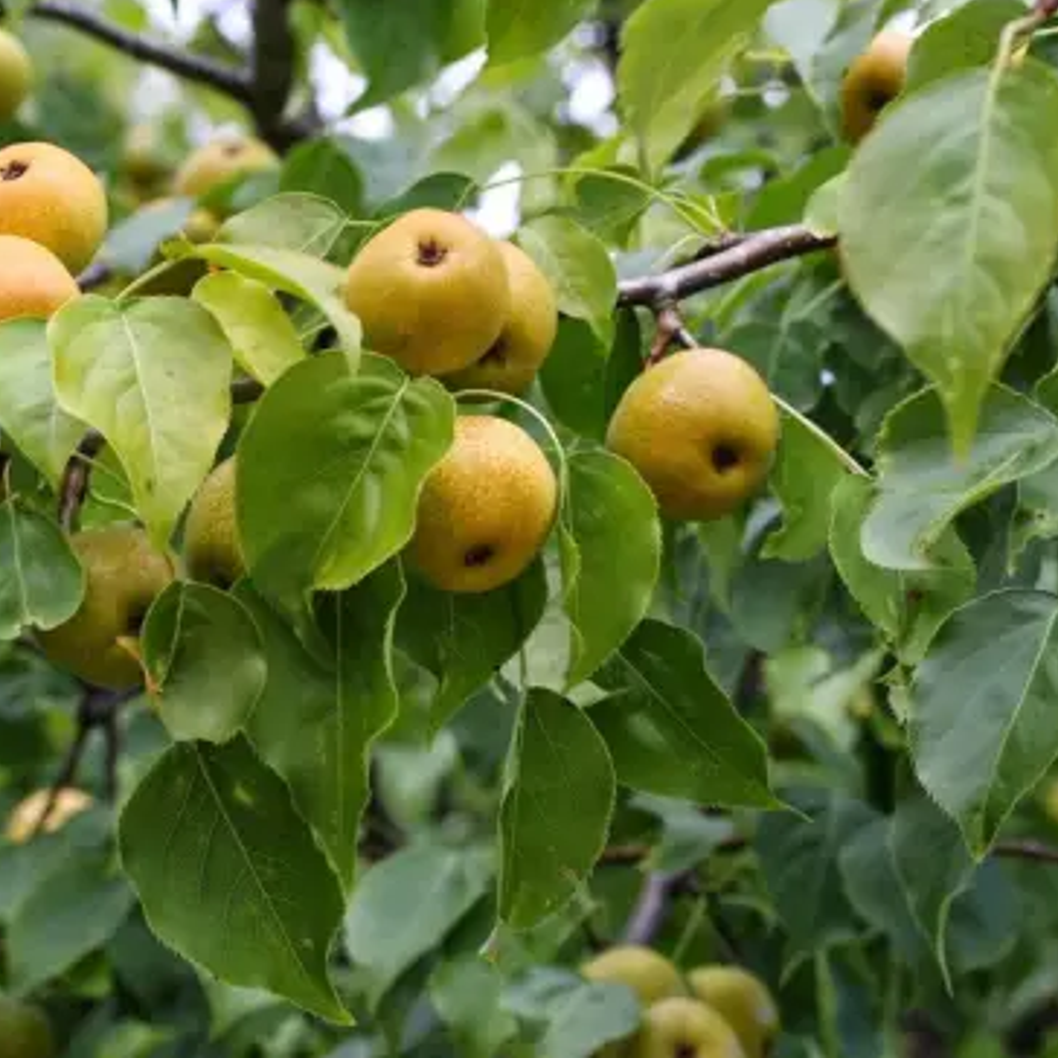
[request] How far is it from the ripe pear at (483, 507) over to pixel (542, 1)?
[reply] 175mm
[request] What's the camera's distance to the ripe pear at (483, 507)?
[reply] 829mm
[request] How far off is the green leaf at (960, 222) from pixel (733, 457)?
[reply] 196mm
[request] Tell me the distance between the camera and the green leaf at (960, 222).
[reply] 711mm
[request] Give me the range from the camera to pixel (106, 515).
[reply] 944mm
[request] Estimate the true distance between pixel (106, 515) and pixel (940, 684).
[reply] 239mm
